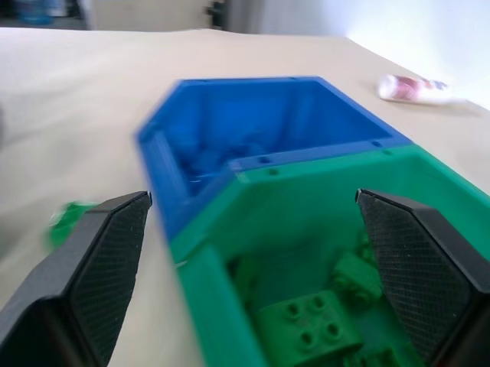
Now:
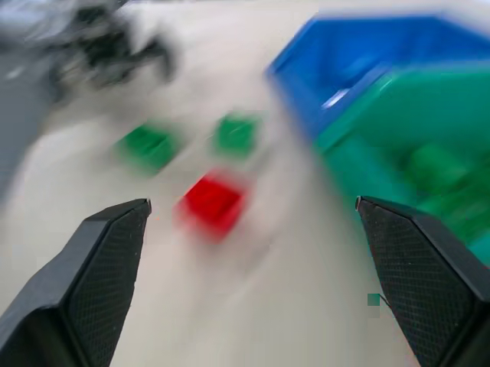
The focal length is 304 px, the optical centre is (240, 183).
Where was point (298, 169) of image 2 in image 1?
[161, 269]
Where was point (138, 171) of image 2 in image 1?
out of view
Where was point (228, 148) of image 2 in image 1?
hidden
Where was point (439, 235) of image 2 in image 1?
on the gripper
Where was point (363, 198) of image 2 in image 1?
on the gripper
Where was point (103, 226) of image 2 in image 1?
on the gripper
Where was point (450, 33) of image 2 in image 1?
[325, 102]
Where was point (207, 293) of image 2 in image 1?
out of view
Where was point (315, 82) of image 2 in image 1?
[192, 150]
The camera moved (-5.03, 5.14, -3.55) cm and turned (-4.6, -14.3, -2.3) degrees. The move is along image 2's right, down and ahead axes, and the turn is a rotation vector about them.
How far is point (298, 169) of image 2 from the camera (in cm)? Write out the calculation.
In image 1: (161, 269)
Lens distortion: small
With the camera's turn undone = (161, 269) rotated by (4.6, 14.3, 2.3) degrees = (237, 239)
Shift in y = 239 - 169 = 70 px
Pixels from centre = 239 - 183 = 56 px
Depth = (focal length * move down - pixels from centre * move ahead) / shift = (304 * 5.14 - 56 * (-3.55)) / 70 = (1562.56 - (-198.8)) / 70 = 1761.36 / 70 = 25.2 cm
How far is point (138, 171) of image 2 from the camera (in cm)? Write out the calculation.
In image 1: out of view, so can't triangulate
Depth ≈ 25.0 cm
